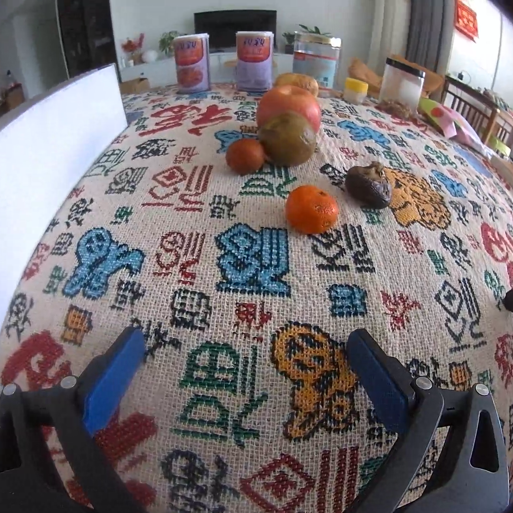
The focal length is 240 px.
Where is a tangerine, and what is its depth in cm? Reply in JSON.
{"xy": [312, 208], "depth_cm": 13.8}
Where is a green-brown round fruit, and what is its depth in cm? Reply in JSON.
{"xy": [288, 137], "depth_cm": 17.2}
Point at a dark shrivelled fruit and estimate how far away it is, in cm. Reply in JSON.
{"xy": [369, 185], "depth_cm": 15.7}
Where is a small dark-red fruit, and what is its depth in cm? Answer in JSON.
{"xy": [247, 155], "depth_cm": 17.9}
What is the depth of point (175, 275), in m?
0.136
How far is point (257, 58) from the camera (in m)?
0.304
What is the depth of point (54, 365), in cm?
9.9
